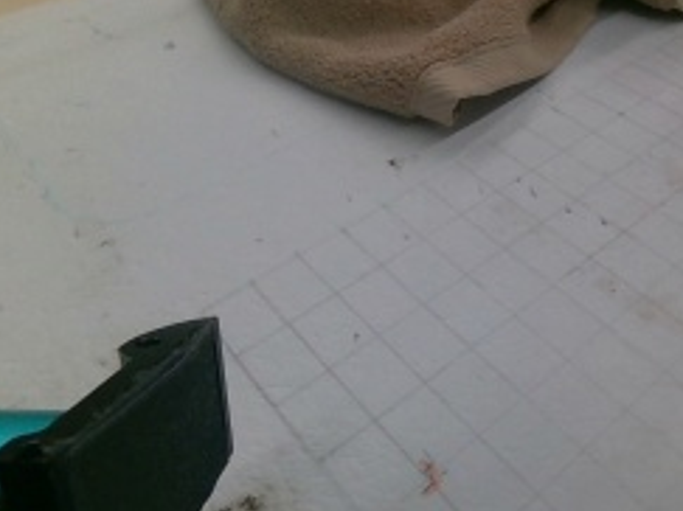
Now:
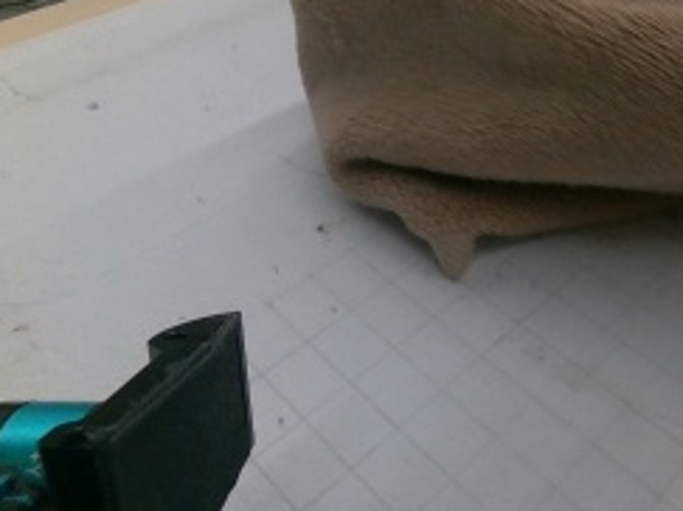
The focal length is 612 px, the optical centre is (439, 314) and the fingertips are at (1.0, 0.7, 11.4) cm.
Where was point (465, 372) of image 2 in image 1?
[537, 299]
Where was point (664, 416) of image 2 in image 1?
out of view
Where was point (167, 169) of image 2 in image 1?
[242, 105]
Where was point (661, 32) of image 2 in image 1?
out of view
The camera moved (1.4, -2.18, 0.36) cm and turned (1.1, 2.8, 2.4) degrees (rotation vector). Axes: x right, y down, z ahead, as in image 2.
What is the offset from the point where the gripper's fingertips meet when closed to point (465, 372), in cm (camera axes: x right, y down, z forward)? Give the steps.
Same point in image 1: (537, 299)
Lens distortion: small
Without the rotation = (537, 299) rotated by (-1.1, -2.8, -2.4) degrees = (506, 307)
Disparity in y = 307 - 372 = -65 px
Pixels from centre = 307 - 314 = -7 px
Depth = (focal length * move down - pixels from centre * move ahead) / disparity = (612 * (-2.18) - (-7) * 0.36) / (-65) = (-1334.16 - (-2.52)) / (-65) = -1331.64 / (-65) = 20.5 cm
Right of the camera = (x - centre x) * depth / focal length = (465 - 439) * 20.5 / 612 = 0.9 cm
Down from the camera = (y - centre y) * depth / focal length = (372 - 314) * 20.5 / 612 = 1.9 cm
Offset = (right, down, depth) - fingertips = (0.9, 1.9, 20.5) - (1.0, 0.7, 11.4) = (-0.1, 1.2, 9.1) cm
Would closing now pinch that exact spot? no
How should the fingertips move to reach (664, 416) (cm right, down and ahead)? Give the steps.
Same point in image 1: out of view, so can't triangulate
Depth by eye: about 19.7 cm
Right of the camera = (x - centre x) * depth / focal length = (664 - 439) * 19.7 / 612 = 7.2 cm
Down from the camera = (y - centre y) * depth / focal length = (416 - 314) * 19.7 / 612 = 3.3 cm
Offset = (right, down, depth) - fingertips = (7.2, 3.3, 19.7) - (1.0, 0.7, 11.4) = (6.2, 2.6, 8.3) cm
Would closing now pinch that exact spot? no
